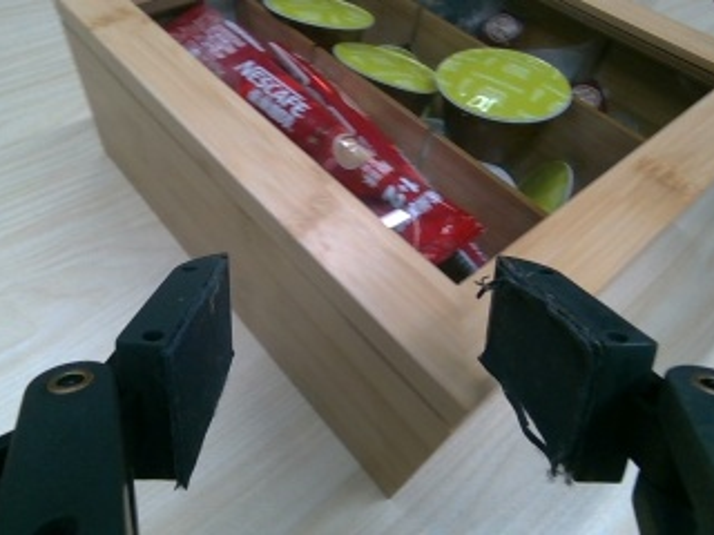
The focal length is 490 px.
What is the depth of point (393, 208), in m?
0.155
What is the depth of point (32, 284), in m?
0.214
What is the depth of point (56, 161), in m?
0.261
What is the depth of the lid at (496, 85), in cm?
20.1
